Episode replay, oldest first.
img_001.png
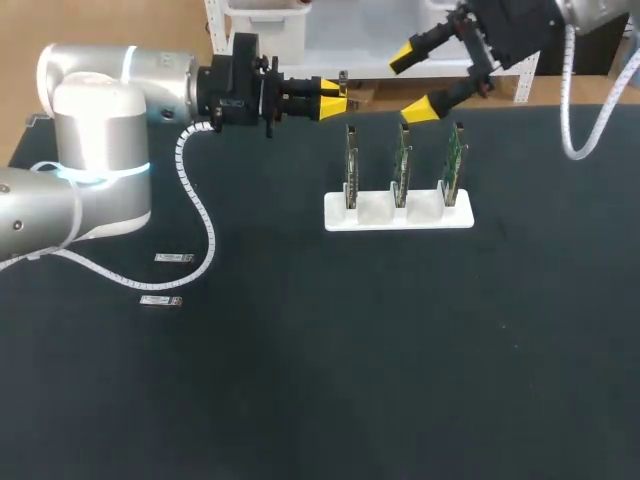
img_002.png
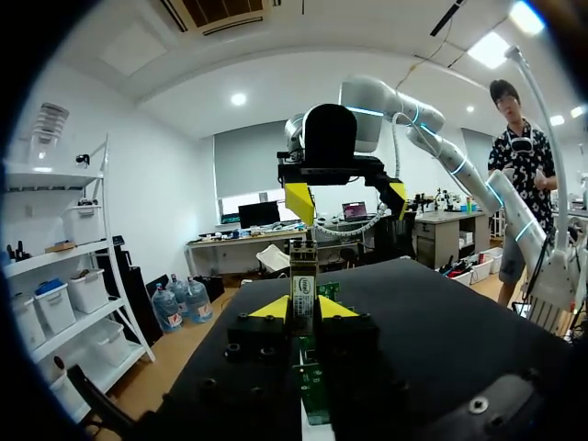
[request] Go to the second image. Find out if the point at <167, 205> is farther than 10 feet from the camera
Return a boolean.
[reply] False
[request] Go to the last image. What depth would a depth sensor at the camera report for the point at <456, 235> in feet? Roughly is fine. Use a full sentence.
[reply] The depth at the point at <456, 235> is 5 feet.
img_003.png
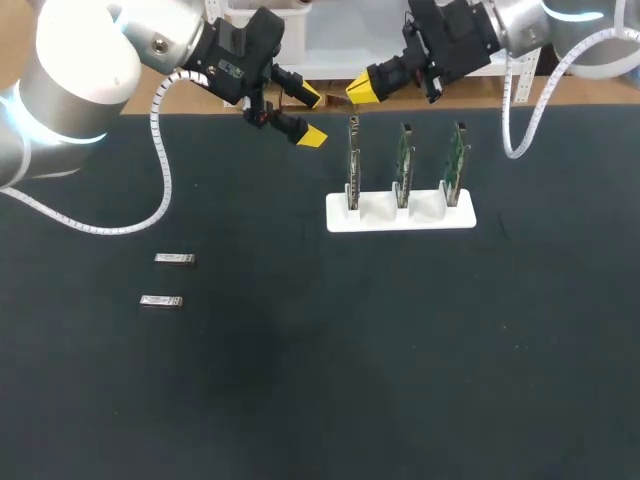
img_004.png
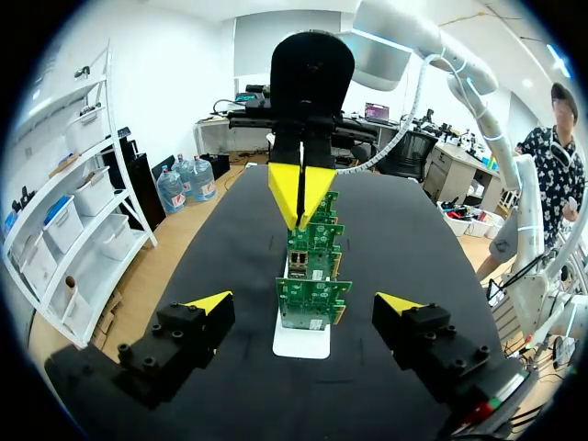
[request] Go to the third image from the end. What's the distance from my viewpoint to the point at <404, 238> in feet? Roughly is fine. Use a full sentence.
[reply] From the lens, the point at <404, 238> is about 6 feet away.
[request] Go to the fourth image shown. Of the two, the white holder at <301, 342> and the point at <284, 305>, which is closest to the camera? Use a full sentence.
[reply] Between the white holder at <301, 342> and the point at <284, 305>, the one that comes first in depth is the point at <284, 305>.
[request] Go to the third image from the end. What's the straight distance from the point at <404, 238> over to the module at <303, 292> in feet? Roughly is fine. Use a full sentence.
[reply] The real-world distance between the point at <404, 238> and the module at <303, 292> is approximately 7 feet.
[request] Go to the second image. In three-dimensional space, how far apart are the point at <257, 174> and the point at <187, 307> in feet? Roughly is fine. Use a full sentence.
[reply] Measured in 3D, the distance from the point at <257, 174> to the point at <187, 307> is 8 feet.
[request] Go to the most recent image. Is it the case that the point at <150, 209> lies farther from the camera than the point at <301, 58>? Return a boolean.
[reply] True
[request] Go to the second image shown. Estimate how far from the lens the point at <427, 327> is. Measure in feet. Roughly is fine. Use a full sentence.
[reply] The picture puts the point at <427, 327> at a depth of 1 foot.
